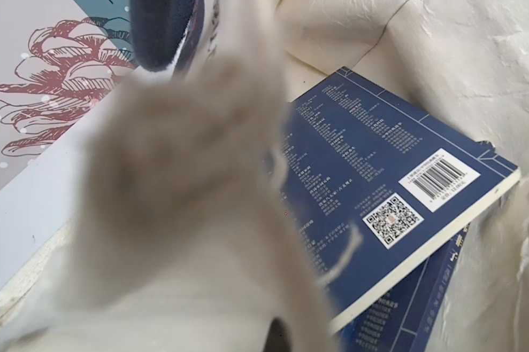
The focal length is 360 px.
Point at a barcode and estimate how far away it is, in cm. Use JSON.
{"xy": [443, 175], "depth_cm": 19.2}
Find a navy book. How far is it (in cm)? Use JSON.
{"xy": [390, 175], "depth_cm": 20.7}
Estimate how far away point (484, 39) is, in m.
0.20
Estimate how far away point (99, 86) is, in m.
0.58
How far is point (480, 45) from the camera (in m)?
0.20
